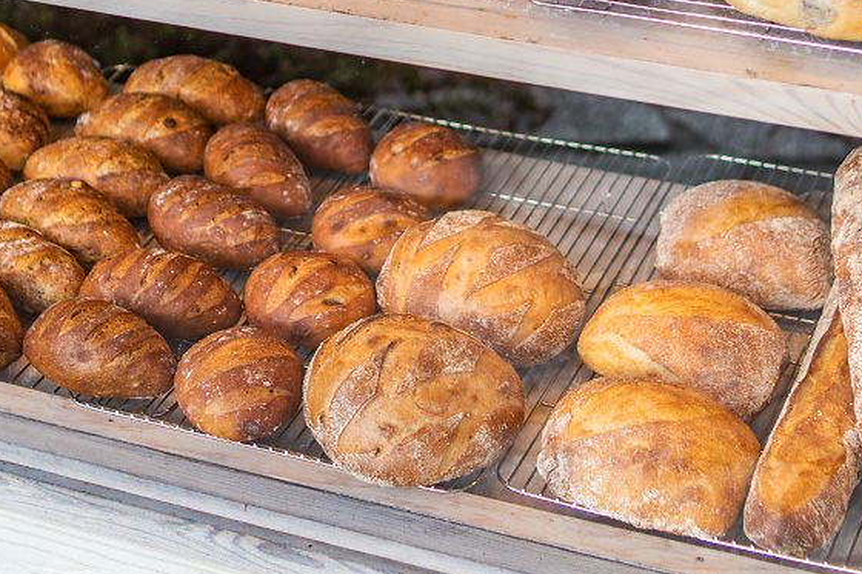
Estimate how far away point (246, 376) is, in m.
1.865
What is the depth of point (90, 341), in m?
1.938
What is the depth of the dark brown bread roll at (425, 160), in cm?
233.8
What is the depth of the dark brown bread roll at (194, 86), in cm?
254.1
